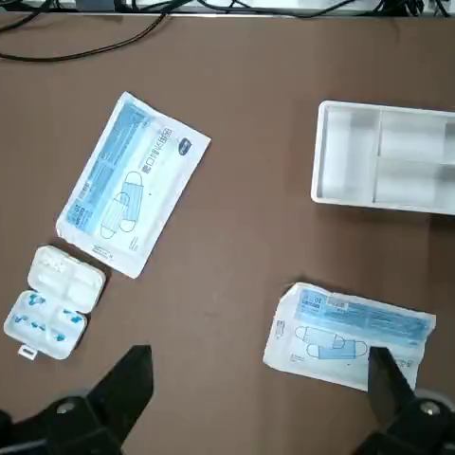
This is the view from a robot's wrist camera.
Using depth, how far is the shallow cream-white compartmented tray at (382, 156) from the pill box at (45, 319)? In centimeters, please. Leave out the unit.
57.8
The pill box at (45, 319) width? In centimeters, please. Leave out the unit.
11.0
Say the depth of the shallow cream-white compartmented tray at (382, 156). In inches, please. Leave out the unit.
21.7
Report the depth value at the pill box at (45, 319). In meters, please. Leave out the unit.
0.571
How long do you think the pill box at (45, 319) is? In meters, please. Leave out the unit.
0.175
